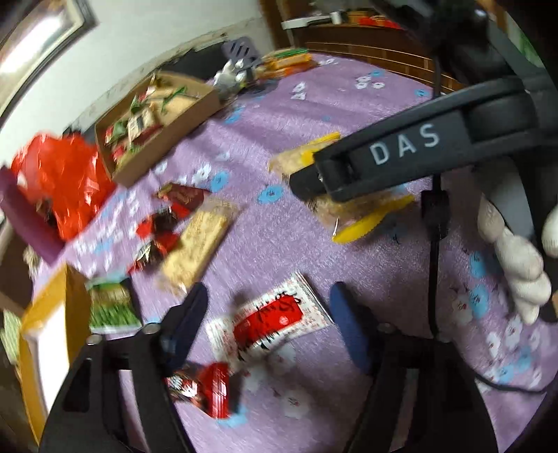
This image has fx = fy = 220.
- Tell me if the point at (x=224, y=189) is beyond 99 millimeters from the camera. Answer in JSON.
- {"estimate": true}
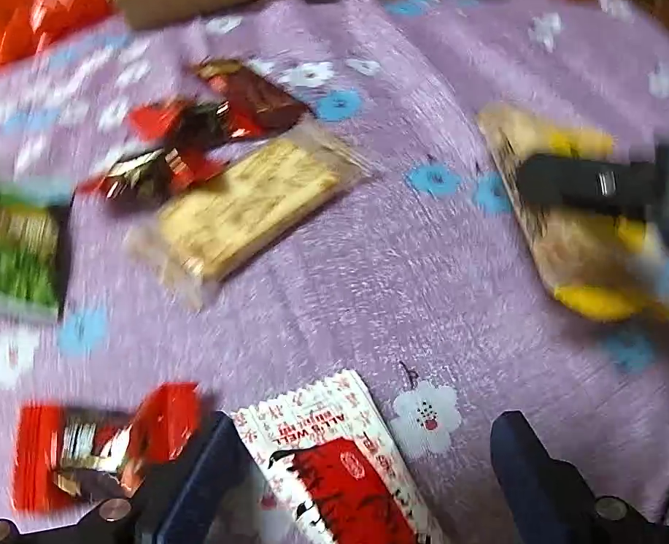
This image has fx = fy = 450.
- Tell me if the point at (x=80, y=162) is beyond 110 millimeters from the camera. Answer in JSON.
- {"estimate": true}
